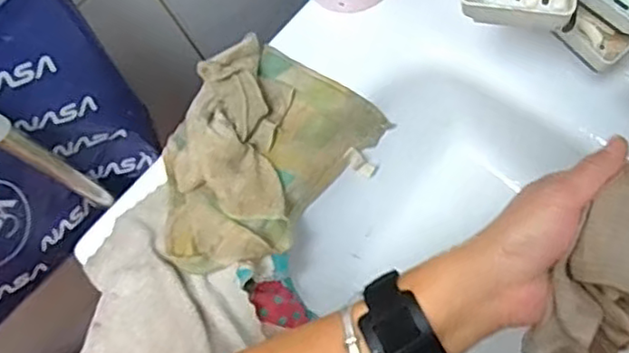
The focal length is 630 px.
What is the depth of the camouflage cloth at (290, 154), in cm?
62.0
